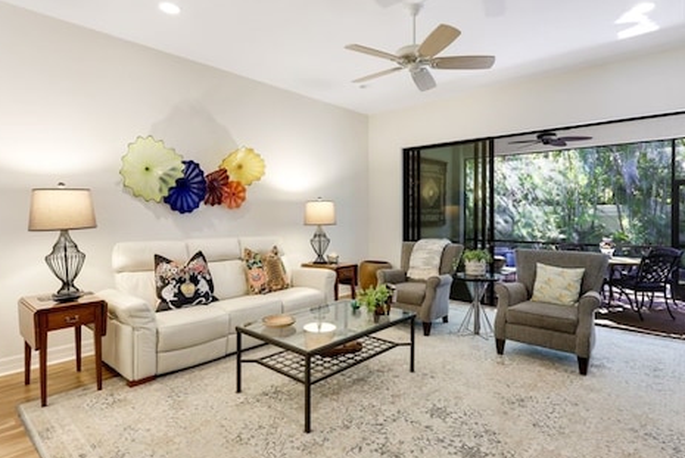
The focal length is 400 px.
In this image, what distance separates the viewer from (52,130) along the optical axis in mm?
3334

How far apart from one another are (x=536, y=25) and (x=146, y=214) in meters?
3.91

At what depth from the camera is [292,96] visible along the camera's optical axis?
17.0ft

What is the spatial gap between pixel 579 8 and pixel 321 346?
3177mm

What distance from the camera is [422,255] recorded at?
15.1 feet

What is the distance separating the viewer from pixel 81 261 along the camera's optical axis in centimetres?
307

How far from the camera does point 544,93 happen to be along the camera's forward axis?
15.0 ft

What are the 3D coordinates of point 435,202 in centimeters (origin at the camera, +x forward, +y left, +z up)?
(587, -137, 40)

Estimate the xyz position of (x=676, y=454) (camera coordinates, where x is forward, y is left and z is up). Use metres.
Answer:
(2.03, -1.70, -1.14)

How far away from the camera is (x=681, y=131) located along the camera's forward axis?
5.23m

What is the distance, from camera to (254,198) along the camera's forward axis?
4.80m

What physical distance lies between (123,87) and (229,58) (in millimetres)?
1043

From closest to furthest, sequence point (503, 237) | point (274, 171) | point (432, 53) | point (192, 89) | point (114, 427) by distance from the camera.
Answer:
point (114, 427)
point (432, 53)
point (192, 89)
point (274, 171)
point (503, 237)

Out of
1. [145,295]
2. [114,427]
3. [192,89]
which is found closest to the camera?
[114,427]

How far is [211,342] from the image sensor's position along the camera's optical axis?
3.27 meters

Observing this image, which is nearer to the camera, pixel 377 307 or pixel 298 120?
pixel 377 307

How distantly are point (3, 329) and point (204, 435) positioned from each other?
2064 mm

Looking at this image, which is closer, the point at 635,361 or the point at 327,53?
the point at 635,361

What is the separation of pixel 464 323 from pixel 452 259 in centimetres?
69

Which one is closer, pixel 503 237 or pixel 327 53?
pixel 327 53

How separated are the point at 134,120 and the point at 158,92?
1.24 feet

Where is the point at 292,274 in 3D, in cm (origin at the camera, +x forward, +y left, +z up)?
(440, 54, -49)

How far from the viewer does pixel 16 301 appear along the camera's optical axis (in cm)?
322
